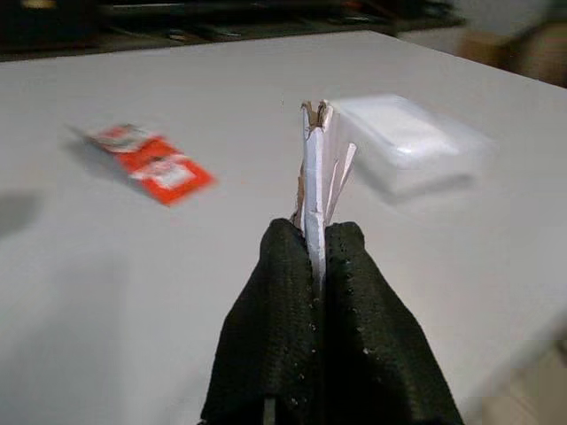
The camera is separated from point (408, 220) by 30.2 cm.
The z-distance from the camera to the thin white paper scrap located at (318, 169) is 8.7 cm.
Between point (402, 174) and point (104, 375), the one that lies farther from the camera is point (402, 174).
Checking point (121, 384) against point (166, 168), the one with less depth is point (121, 384).
Point (105, 302) lies at roughly 22.0 cm from the camera.
The distance from the camera to point (147, 164) is 32.3 cm.
Taking depth into account, point (105, 302) and the thin white paper scrap located at (318, 169) are 19.0 cm apart.
